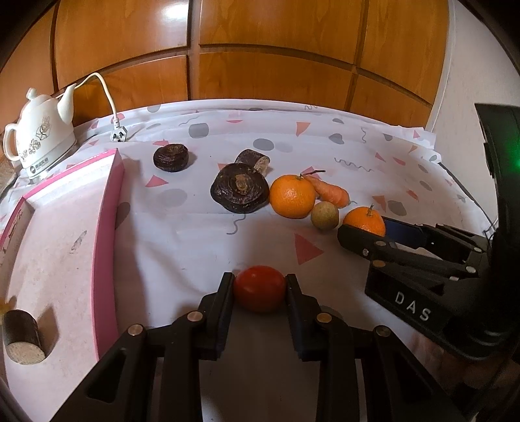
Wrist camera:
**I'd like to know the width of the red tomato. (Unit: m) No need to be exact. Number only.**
0.03

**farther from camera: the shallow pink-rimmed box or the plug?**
plug

